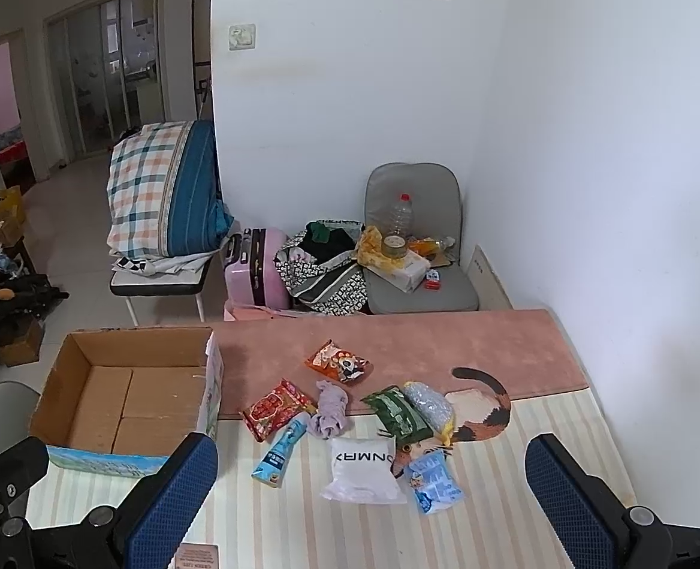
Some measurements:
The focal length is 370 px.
Question: How far is the spot at pixel (412, 108) from me, looking through this camera (centimeters)?
Answer: 114.9

Question: how much behind the spot at pixel (235, 487) is the spot at pixel (134, 238)
(Unit: centimeters)
Answer: 72.0

Question: Can you tell me whether the spot at pixel (292, 116) or the spot at pixel (554, 314) is closer to the camera?
Answer: spot at pixel (554, 314)

Question: Need depth of the spot at pixel (60, 391) from the camera. (Unit: centimeters)
Answer: 50.3

Question: Looking at this photo, what's the depth of the spot at pixel (123, 171) (centimeters)?
Answer: 119.9

Question: How far off is the spot at pixel (292, 116) from the spot at pixel (134, 238) (centimeters)?
Answer: 71.2

